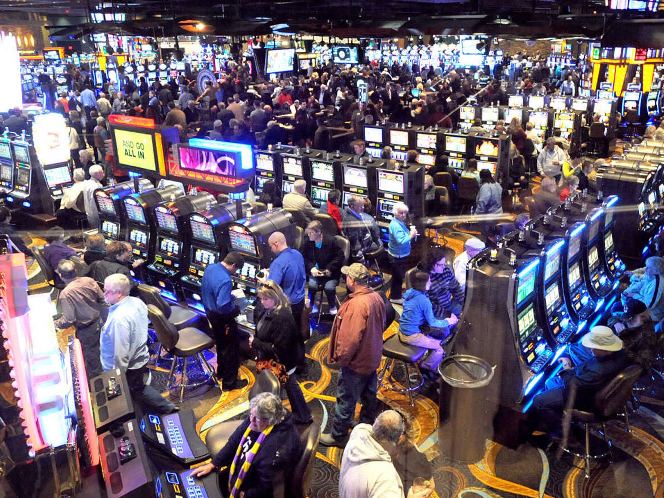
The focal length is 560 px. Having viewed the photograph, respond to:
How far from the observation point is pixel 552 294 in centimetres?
528

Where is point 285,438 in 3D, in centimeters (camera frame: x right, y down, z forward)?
(-30, 120, 355)

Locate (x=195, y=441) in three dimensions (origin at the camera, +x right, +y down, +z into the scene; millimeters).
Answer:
(-1026, 1457, 4248)

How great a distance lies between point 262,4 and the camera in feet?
39.8

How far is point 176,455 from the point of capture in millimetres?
4084

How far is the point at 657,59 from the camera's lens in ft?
58.3

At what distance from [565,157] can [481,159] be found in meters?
1.71

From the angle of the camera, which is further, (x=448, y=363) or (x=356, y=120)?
(x=356, y=120)

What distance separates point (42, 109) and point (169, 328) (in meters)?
11.8

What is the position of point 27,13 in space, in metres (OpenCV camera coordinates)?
(-16.32, -12.67, 30.38)

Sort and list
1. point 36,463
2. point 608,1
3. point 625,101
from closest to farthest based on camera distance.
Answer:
point 36,463 < point 608,1 < point 625,101

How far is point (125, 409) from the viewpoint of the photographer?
3.79 meters

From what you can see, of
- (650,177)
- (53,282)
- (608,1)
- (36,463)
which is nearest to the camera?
(36,463)

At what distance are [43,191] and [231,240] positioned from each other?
19.4 ft

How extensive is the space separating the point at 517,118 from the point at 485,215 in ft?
13.7

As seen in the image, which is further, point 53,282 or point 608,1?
point 608,1

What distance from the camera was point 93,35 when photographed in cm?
2754

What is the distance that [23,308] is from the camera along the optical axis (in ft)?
9.98

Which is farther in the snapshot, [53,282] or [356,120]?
[356,120]

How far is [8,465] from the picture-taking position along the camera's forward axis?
239 cm

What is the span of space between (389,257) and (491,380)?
384 cm

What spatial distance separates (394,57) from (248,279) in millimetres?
34052

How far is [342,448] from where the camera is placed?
511 centimetres
